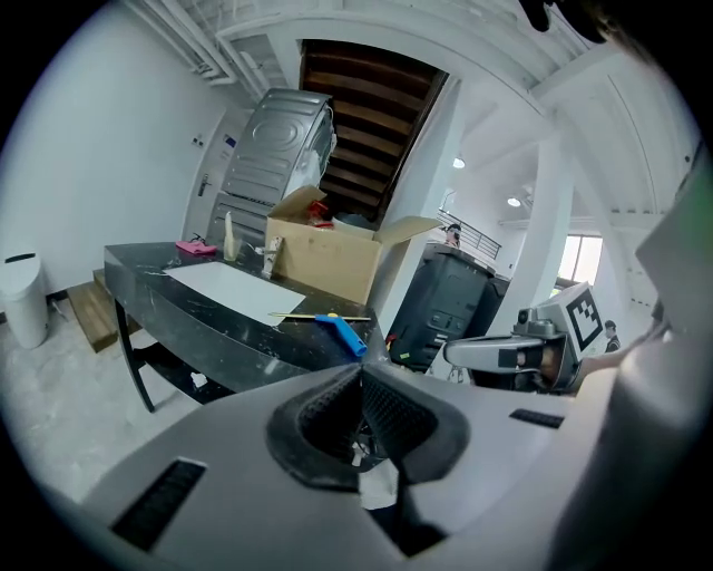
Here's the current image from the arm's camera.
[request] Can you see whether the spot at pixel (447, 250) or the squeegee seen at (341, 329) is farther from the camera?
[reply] the spot at pixel (447, 250)
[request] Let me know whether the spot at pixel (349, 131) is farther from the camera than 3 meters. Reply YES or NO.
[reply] NO
